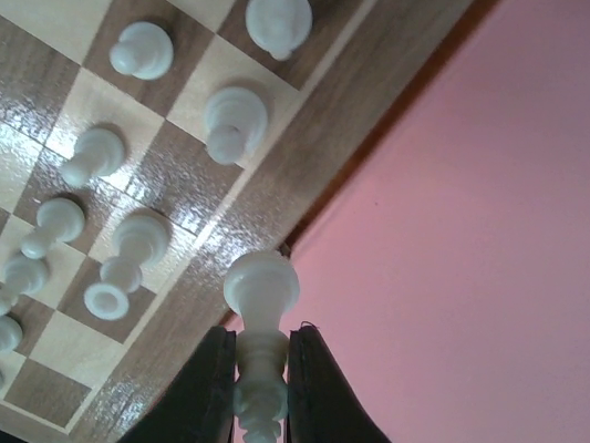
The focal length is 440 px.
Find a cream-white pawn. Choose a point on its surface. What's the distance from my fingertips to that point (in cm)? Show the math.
Where the fingertips would meet: pixel (264, 350), depth ≈ 9.5 cm
Cream-white pawn: pixel (61, 216), depth ≈ 14.5 cm
Ahead = object depth − fingertip depth = 14.5 − 9.5 = 5.0 cm
Right of the fingertips ≈ -6.8 cm
Down from the fingertips ≈ -2.7 cm
Straight-line distance = √(ahead² + right² + down²) = √(5.0² + (-6.8)² + (-2.7)²) = 8.9 cm
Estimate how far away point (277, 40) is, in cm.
9.7
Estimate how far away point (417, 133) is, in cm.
15.6
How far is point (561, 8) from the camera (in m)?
0.13
